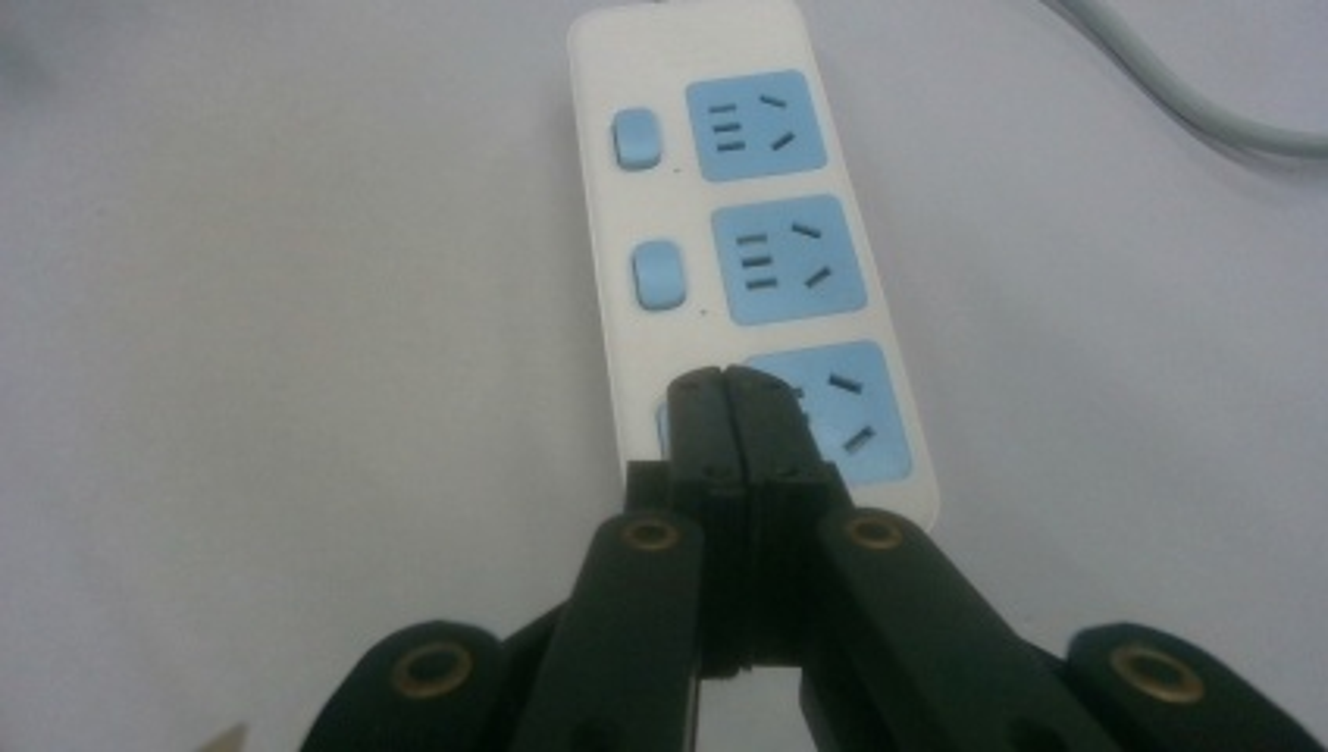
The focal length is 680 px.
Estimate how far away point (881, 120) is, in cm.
22.1
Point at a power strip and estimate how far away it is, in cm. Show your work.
Location: (734, 264)
Endpoints: (600, 289), (867, 253)
Apparent size = sqrt((867 - 600)^2 + (289 - 253)^2) = 269 px
Actual size ≈ 6.8 cm
Distance from the camera = focal length * actual size / apparent size = 680 * 6.8 / 269 = 17.2 cm
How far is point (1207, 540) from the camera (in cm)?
17.7
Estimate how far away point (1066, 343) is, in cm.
19.5
